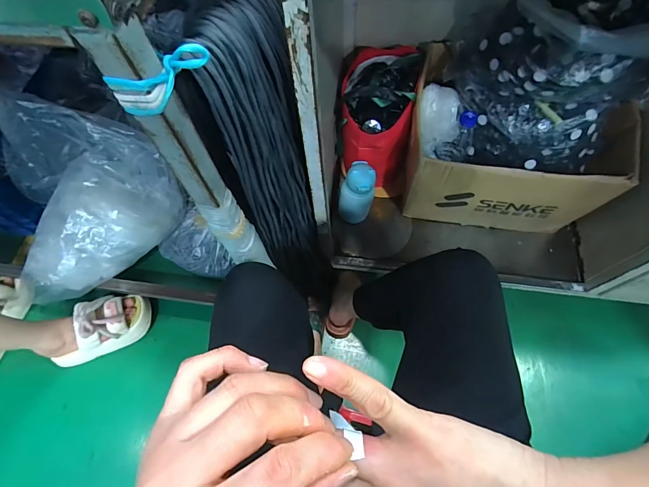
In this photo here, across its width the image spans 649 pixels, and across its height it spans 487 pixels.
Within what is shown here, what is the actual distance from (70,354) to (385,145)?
2.959ft

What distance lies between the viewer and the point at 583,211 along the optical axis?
767mm

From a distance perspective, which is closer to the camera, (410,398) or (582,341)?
(410,398)

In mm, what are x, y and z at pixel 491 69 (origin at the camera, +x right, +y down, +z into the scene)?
(310, -322, 649)

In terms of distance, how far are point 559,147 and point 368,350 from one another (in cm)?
60.7

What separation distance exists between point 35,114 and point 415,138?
82.9 cm

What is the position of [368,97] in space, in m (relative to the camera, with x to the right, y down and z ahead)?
(0.093, -0.306, 0.739)

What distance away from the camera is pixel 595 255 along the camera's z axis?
790mm

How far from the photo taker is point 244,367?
0.187 metres

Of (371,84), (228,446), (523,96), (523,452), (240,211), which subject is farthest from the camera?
(371,84)

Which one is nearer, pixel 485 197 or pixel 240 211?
pixel 240 211

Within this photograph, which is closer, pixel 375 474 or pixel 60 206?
pixel 375 474

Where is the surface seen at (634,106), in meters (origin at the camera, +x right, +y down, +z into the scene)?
(0.597, -0.263, 0.675)

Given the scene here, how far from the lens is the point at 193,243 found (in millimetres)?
932

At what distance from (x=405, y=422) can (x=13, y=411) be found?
1212 mm

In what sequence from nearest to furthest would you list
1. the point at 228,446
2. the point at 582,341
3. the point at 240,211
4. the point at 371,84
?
the point at 228,446
the point at 240,211
the point at 371,84
the point at 582,341

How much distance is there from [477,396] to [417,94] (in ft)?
1.924

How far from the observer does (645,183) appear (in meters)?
0.649

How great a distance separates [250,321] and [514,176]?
56.2cm

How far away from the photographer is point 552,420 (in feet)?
2.727

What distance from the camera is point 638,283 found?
0.705 m

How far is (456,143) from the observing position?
2.385 ft

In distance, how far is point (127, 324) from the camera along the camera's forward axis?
2.883 feet
